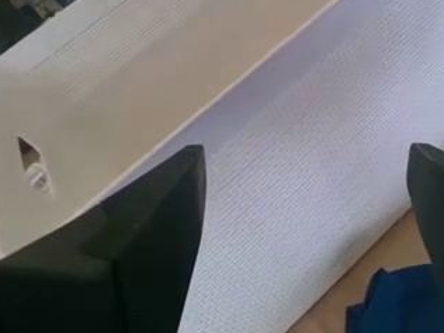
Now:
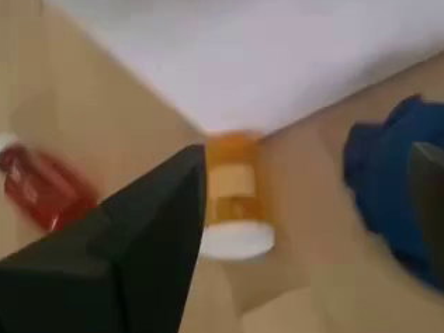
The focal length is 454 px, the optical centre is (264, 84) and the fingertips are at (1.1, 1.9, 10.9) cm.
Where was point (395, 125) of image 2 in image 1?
[371, 302]
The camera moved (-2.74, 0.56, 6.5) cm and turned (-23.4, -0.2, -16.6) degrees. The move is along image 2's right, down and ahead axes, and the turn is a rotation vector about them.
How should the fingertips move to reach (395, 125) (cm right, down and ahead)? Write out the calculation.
Match in image 1: (371, 302)
Lens distortion: small
With the camera's turn undone = (371, 302) rotated by (23.4, 0.2, 16.6) degrees = (327, 123)
Parallax in x = 327 - 395 = -68 px
Pixels from centre = 327 - 264 = 63 px
Depth = (focal length * move right - pixels from centre * move ahead) / parallax = (454 * (-2.74) - 63 * 6.5) / (-68) = (-1243.96 - 409.5) / (-68) = -1653.46 / (-68) = 24.3 cm
Right of the camera = (x - centre x) * depth / focal length = (395 - 264) * 24.3 / 454 = 7.0 cm
Down from the camera = (y - centre y) * depth / focal length = (125 - 84) * 24.3 / 454 = 2.2 cm
Offset = (right, down, depth) - fingertips = (7.0, 2.2, 24.3) - (1.1, 1.9, 10.9) = (5.9, 0.3, 13.4) cm
If I closed now, would that point be between the fingertips? no
